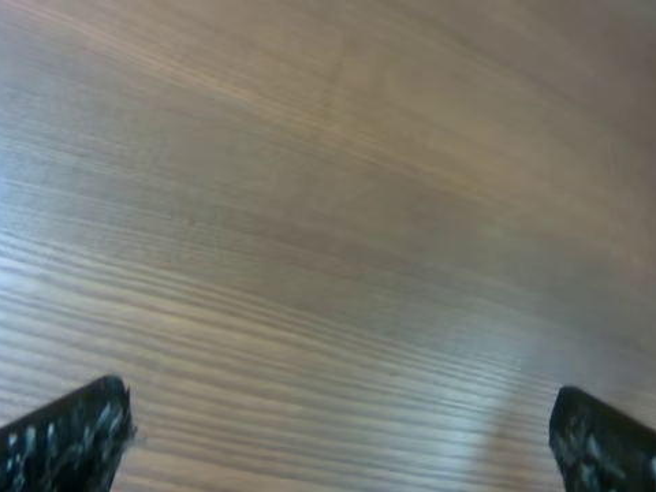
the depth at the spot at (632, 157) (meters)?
0.452 m
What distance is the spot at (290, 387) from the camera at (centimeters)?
26.1 cm
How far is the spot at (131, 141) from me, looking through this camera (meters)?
0.263 m
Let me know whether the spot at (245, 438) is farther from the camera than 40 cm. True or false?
false
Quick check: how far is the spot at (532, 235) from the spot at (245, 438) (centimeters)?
27.5 cm
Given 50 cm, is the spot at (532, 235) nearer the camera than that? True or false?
true
